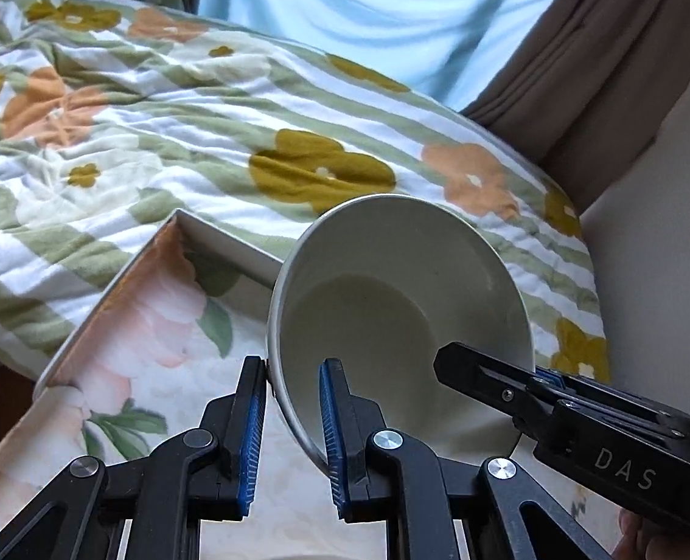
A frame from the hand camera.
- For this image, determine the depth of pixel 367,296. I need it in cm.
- 16 centimeters
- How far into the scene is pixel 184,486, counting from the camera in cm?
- 6 centimeters
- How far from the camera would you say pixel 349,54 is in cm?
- 118 centimeters
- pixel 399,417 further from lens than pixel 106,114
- no
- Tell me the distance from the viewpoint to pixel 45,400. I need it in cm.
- 18 centimeters
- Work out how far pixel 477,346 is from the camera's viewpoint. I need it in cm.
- 16 centimeters
